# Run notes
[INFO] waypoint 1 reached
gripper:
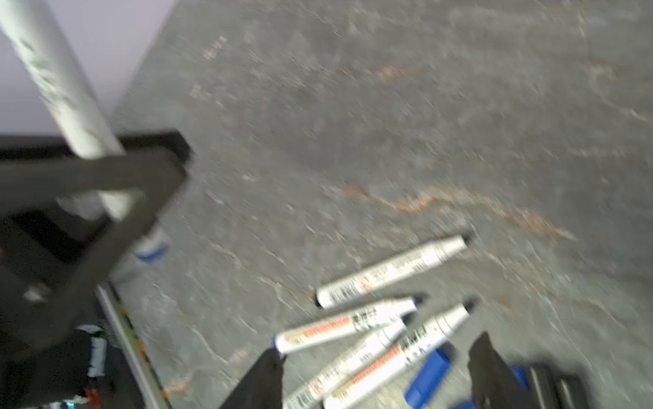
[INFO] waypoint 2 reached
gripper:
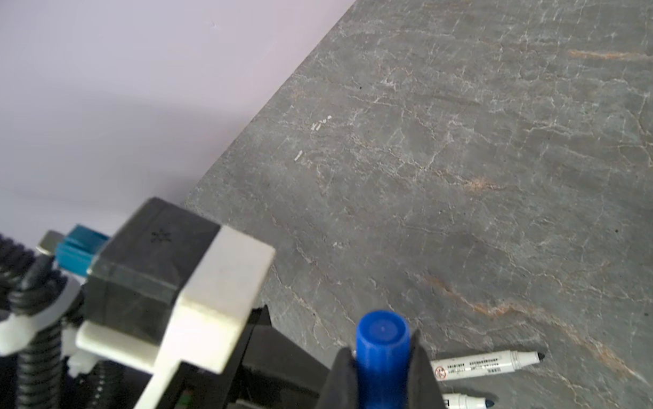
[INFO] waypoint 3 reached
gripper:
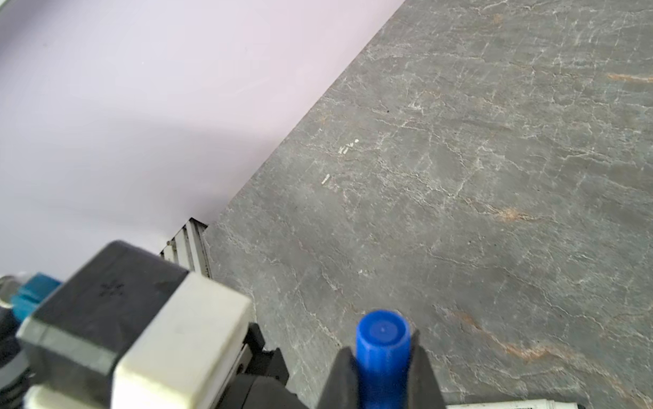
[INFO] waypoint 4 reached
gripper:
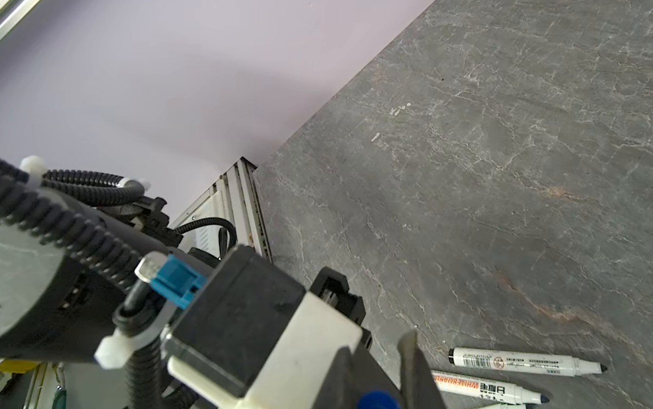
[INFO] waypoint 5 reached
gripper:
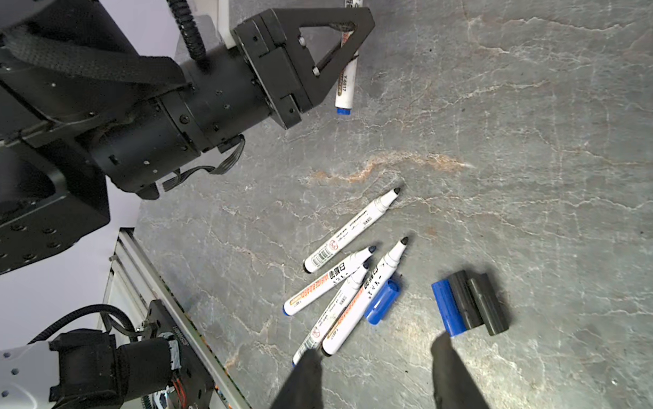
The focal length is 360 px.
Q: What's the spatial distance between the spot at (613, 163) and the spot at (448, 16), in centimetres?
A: 15.6 cm
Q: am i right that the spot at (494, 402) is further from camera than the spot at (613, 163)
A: yes
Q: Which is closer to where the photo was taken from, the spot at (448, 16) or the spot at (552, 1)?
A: the spot at (552, 1)
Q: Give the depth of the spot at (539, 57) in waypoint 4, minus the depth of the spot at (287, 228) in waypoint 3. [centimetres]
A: -12.3 cm
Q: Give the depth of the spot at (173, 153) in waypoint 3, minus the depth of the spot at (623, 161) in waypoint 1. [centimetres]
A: 46.3 cm
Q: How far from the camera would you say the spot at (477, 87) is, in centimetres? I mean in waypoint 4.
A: 45.6 cm
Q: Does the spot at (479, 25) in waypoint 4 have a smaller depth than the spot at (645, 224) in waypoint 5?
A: no
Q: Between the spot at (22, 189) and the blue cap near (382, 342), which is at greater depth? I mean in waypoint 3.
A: the spot at (22, 189)
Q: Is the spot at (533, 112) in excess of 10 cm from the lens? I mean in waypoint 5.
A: yes
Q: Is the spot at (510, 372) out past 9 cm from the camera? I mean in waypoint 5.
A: yes
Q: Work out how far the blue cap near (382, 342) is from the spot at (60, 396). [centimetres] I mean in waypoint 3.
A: 9.1 cm
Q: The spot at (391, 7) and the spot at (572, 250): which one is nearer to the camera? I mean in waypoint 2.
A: the spot at (572, 250)
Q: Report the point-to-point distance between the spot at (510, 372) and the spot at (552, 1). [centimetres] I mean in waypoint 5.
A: 22.4 cm
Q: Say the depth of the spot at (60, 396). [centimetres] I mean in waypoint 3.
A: 11.5 cm
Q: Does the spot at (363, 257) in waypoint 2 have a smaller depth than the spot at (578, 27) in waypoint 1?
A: no
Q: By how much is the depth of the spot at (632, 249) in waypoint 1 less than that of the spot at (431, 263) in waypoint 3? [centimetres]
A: 18.2 cm
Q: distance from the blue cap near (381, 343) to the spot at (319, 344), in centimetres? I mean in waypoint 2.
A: 31.6 cm
